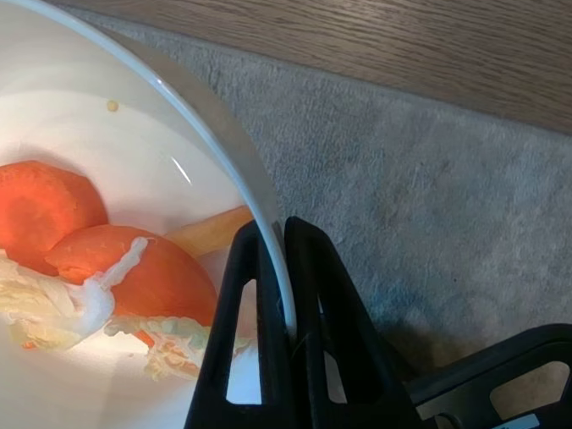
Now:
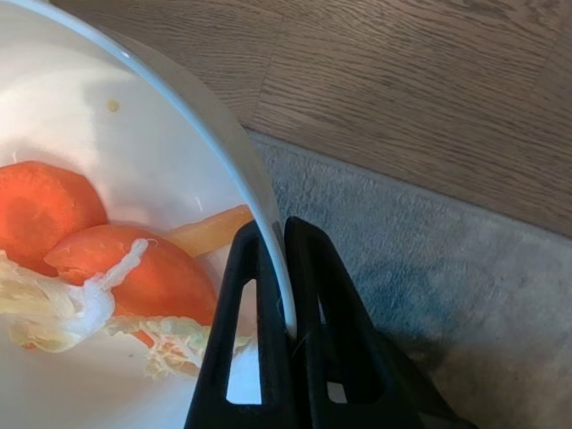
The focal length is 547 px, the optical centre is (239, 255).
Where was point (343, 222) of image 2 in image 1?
[254, 115]
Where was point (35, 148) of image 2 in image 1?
moved
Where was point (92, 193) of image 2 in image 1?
moved
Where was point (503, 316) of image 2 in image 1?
[429, 207]
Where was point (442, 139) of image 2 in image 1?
[340, 17]
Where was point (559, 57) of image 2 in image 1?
out of view
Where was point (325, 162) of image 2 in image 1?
[229, 53]
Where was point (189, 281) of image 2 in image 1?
moved
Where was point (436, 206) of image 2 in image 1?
[344, 90]
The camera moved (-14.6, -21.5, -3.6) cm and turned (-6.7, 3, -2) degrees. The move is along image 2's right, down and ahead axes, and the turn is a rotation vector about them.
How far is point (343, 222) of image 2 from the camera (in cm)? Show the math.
In image 1: (254, 115)
Lens distortion: small
Without the rotation = (254, 115) rotated by (6.7, -3, 2) degrees = (232, 45)
Parallax in y = 45 − 222 = -177 px
Pixels from centre = 45 − 255 = -210 px
Depth = (focal length × move down − pixels from centre × move ahead) / parallax = (547 × (-21.5) − (-210) × (-3.6)) / (-177) = (-11760.5 − 756) / (-177) = -12516.5 / (-177) = 70.7 cm
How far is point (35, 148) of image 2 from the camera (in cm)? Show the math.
In image 1: it moved, so can't triangulate
Estimated depth ≈ 13.2 cm
